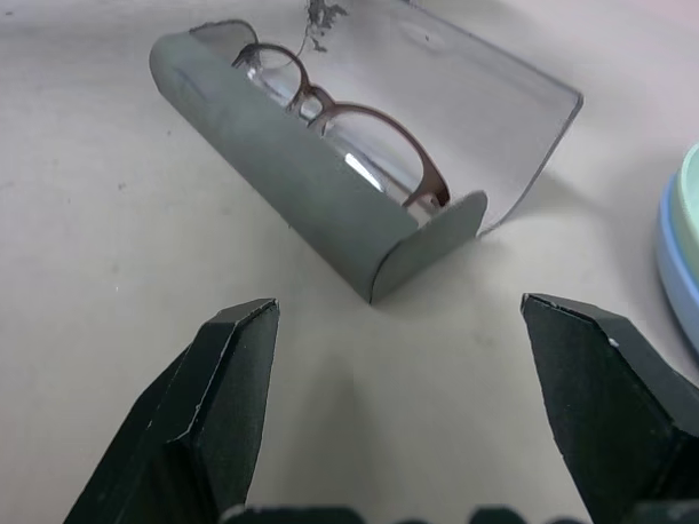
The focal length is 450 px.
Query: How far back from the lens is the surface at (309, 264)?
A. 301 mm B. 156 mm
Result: B.
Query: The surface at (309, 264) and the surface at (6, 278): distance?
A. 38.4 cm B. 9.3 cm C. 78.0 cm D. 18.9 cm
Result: B.
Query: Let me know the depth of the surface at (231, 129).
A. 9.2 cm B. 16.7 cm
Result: B.
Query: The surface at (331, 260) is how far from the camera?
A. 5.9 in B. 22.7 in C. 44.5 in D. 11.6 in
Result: A.
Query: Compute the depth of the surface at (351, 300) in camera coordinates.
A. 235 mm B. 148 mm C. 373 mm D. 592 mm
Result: B.
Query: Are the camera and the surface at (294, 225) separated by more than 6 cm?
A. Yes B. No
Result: A.
